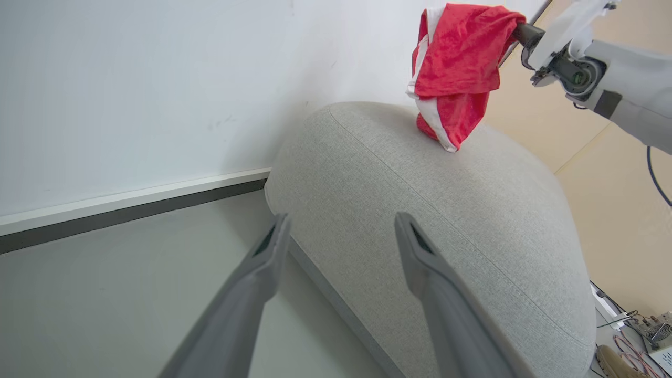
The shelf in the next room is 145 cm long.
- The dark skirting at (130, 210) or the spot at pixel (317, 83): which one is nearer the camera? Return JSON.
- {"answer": "dark skirting at (130, 210)"}
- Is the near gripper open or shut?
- Open
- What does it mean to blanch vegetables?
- Boil briefly, then cool in iced water
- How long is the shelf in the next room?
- 145 cm
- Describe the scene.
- A robot arm holds a red and white cloth over a large, rounded grey padded seat beside a pale wall. Two grey gripper fingers reach in from the bottom edge, and the floor is plain grey. Some cables and other items lie at the lower right.
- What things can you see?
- A grey padded seat, a red and white cloth, a robot arm, two gripper fingers, some cables, a wall and a grey floor.
